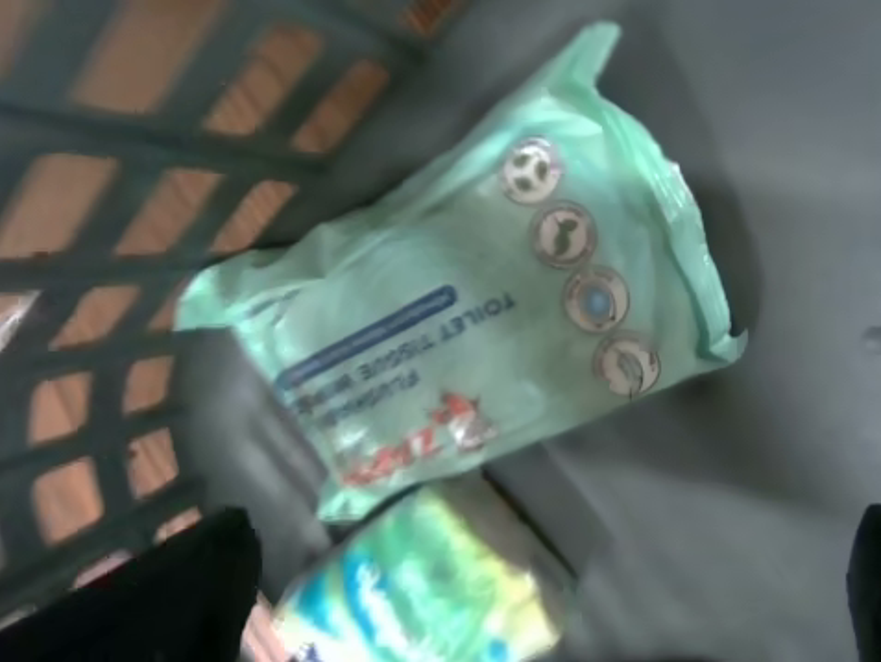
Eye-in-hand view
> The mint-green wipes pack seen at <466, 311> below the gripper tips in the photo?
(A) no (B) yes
(A) no
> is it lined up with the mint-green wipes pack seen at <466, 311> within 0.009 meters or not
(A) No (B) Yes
(A) No
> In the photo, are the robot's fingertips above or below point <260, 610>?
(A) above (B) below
(A) above
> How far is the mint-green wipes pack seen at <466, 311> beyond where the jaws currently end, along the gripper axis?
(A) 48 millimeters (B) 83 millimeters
(A) 48 millimeters
